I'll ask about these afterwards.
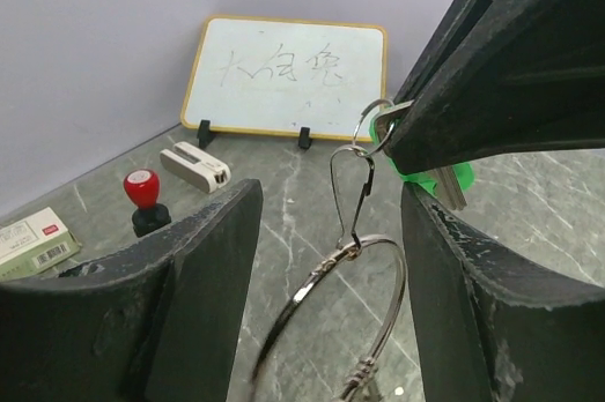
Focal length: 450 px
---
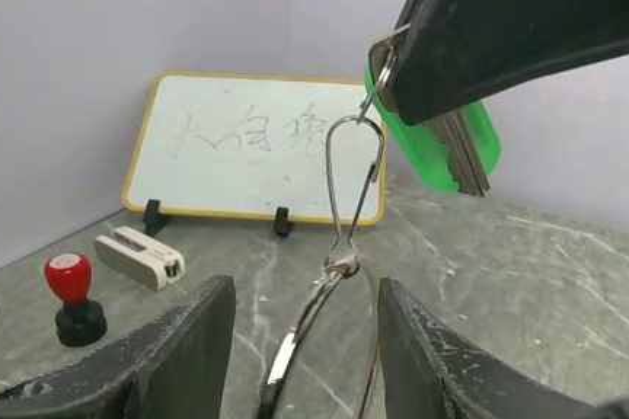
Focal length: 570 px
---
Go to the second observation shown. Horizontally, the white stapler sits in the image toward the left.
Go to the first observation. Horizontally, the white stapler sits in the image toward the left.
